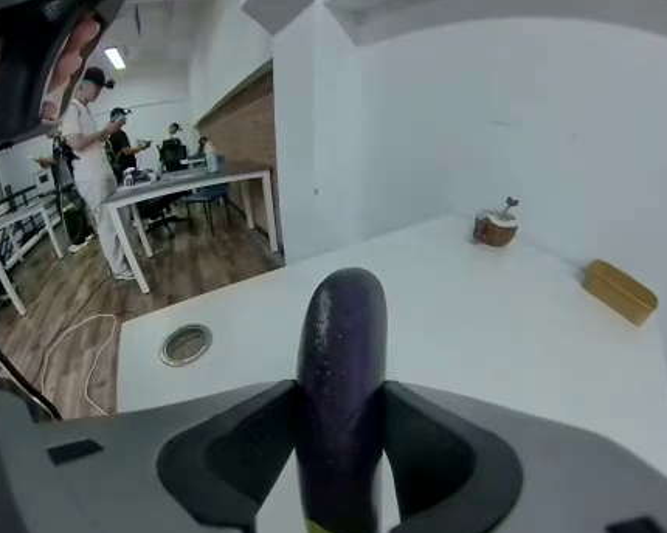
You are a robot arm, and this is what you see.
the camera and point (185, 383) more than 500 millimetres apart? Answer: No.
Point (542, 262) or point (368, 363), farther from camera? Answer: Point (542, 262).
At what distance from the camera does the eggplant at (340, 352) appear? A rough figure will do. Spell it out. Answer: One hundred three millimetres.
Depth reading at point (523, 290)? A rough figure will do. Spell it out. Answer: Three hundred fifty millimetres.
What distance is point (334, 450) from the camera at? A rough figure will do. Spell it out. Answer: Eighty-seven millimetres.
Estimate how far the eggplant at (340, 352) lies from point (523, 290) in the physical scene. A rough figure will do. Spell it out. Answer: Four hundred twenty millimetres.
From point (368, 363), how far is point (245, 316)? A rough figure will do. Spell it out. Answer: Two hundred forty-seven millimetres.
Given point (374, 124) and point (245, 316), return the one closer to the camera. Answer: Point (245, 316).
